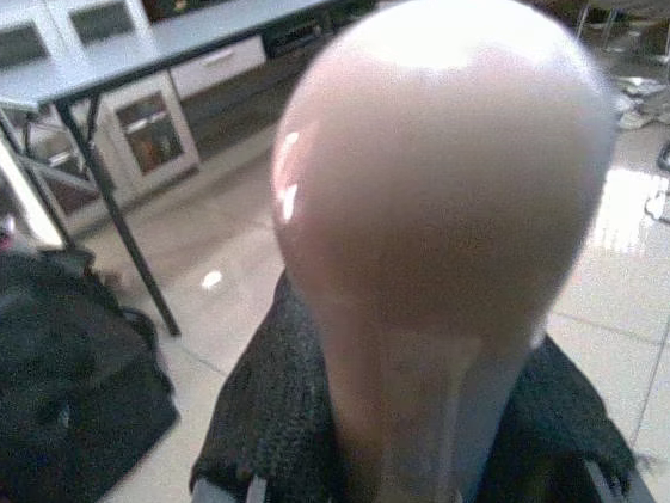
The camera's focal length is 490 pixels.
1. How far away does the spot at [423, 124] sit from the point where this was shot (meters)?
0.051 meters
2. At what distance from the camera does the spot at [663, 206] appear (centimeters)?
130.1 centimeters
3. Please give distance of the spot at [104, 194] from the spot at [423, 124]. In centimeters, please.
113.6 centimeters
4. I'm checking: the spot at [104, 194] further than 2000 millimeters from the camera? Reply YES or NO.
NO
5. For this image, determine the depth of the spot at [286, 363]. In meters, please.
0.063 meters
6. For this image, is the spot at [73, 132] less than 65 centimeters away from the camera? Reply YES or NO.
NO
